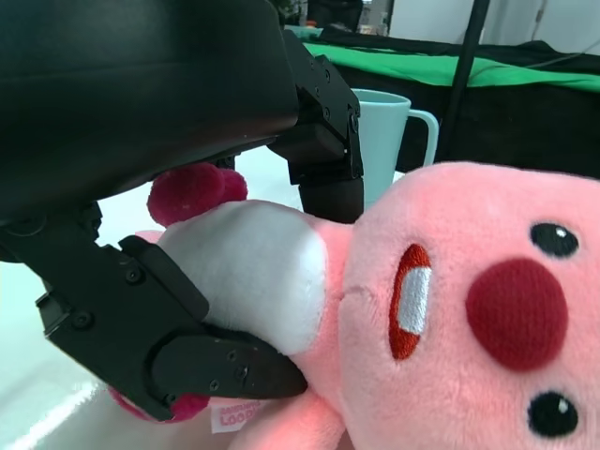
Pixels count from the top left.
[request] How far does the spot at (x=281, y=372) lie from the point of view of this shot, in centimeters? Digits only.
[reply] 10.3
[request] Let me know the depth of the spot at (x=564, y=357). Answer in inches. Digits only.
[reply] 2.8
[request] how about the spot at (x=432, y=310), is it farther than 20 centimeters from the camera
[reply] No
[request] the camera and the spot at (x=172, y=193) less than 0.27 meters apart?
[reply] Yes
